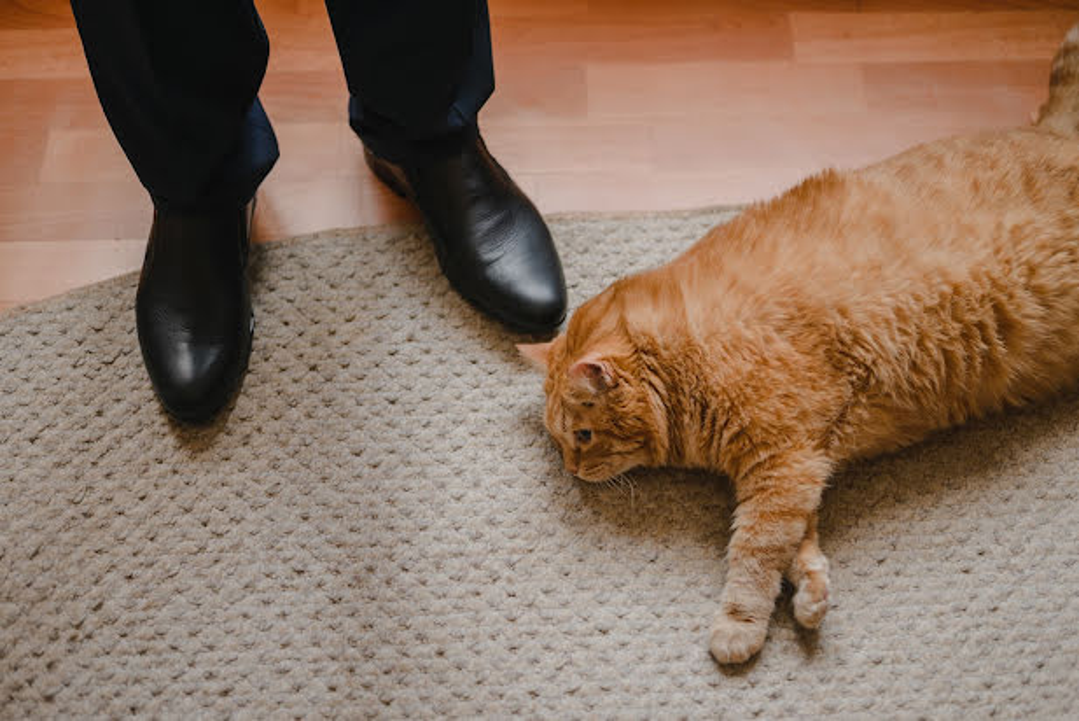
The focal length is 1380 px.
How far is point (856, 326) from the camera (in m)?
1.111
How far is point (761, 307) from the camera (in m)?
1.119
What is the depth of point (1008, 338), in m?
1.141
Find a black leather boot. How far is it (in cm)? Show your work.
Location: (196, 308)
Edge pixels: (191, 422), (200, 212)
Apparent span = sqrt((200 - 191)^2 + (422 - 212)^2) = 210 px
True span ≈ 18.5 cm
Distance from the camera = focal length * true span / apparent span = 1380 * 18.5 / 210 = 121.6 cm
